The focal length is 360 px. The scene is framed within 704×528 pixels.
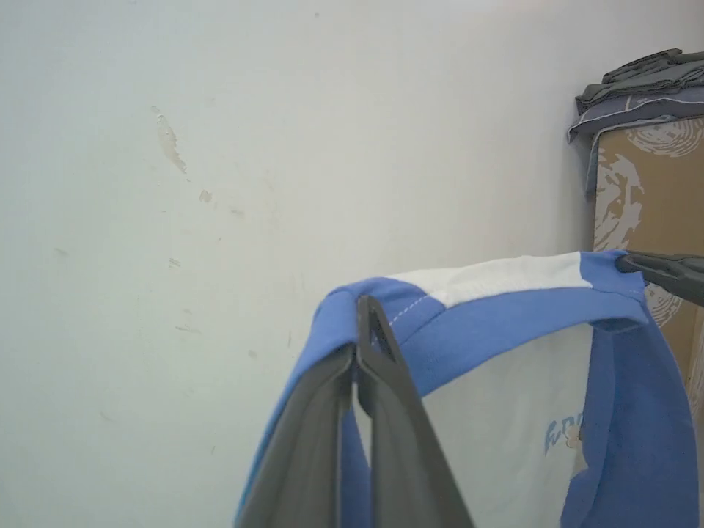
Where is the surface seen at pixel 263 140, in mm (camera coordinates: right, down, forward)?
(-129, -181, 527)

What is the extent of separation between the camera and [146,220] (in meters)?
0.465

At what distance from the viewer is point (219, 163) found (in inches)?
19.76

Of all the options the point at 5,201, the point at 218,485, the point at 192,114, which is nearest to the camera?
the point at 5,201

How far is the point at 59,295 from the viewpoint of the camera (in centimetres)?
43.0

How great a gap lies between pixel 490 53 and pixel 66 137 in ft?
2.499

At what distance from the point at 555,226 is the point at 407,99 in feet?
1.796

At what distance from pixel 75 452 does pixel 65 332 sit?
0.159 meters

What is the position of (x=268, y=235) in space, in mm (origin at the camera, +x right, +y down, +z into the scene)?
(-123, -43, 539)

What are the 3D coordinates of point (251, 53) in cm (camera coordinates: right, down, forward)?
(-14.1, -29.6, 49.9)

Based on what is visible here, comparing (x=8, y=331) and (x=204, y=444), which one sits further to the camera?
(x=204, y=444)

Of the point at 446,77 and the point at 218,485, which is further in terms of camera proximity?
the point at 446,77

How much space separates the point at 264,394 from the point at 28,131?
0.455 m

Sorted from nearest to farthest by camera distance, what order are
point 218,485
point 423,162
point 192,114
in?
point 192,114, point 218,485, point 423,162

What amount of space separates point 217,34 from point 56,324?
0.417 m

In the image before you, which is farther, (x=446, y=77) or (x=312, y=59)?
(x=446, y=77)

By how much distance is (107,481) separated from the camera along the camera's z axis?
19.17 inches

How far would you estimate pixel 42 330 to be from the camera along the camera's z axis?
427 millimetres

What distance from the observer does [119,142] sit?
443 millimetres

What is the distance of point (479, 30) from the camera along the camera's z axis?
70.9 centimetres

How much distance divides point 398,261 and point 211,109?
0.384 m

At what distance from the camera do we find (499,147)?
2.566ft

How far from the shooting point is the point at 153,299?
0.478 m
